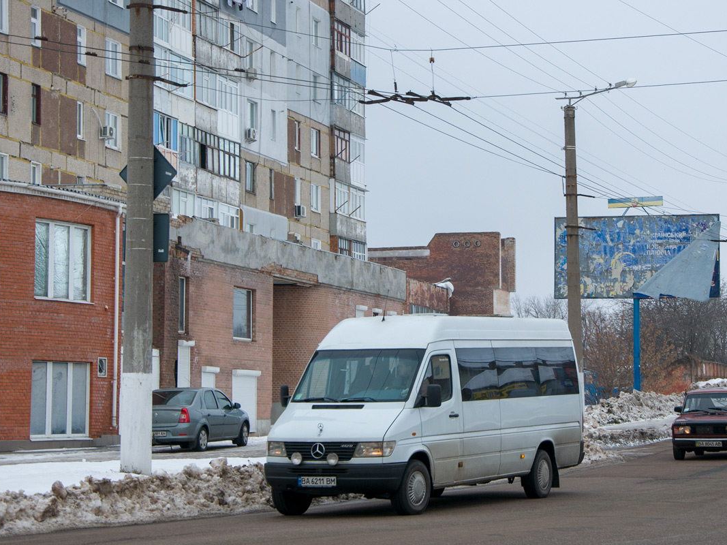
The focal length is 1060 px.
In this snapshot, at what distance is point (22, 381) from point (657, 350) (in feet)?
177

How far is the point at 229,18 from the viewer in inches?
1948

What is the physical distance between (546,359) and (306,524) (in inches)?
220

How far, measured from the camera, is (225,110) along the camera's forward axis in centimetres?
4816

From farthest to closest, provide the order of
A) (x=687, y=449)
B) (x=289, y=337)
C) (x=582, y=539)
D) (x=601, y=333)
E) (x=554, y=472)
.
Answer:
(x=601, y=333), (x=289, y=337), (x=687, y=449), (x=554, y=472), (x=582, y=539)

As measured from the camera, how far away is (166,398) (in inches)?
1011

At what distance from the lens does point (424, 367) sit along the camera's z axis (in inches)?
526

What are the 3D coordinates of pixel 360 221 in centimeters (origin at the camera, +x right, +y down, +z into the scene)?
(-20, -295, 6142)

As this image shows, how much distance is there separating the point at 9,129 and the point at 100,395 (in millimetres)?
14644

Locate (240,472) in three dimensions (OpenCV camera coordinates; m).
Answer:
(-1.75, 2.84, 15.01)

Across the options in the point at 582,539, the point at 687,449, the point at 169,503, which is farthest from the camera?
the point at 687,449

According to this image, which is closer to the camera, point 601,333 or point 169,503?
point 169,503

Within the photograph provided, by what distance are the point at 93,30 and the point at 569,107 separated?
2164cm

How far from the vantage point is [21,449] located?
81.2 ft

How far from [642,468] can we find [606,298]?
86.3 feet

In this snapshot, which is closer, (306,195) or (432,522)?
(432,522)

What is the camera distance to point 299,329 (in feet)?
134

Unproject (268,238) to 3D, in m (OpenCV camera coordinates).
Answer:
(-3.32, -1.18, 37.05)

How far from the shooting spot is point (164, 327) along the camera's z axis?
3096 cm

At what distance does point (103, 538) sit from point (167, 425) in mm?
14164

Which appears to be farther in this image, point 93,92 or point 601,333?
point 601,333

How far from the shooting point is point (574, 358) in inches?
670

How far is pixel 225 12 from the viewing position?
49100mm
